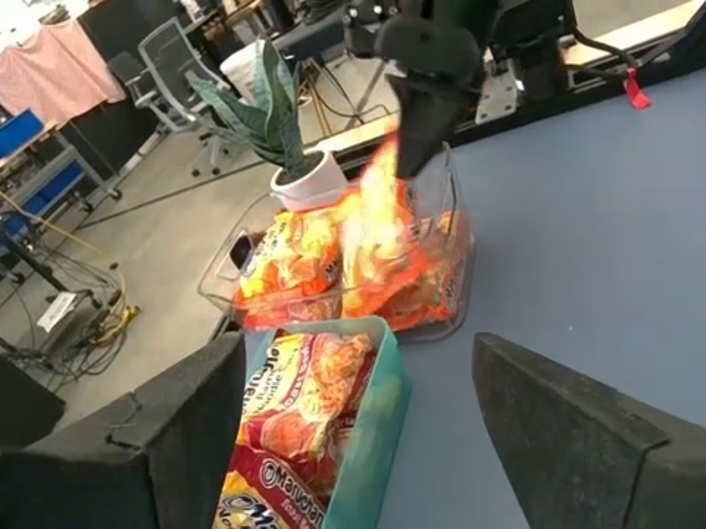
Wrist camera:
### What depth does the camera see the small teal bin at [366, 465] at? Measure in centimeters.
I'd estimate 31.8 centimeters.

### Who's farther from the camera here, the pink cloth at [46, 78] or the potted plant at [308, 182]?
The pink cloth, by depth.

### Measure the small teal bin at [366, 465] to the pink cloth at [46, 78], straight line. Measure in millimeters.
5879 millimeters

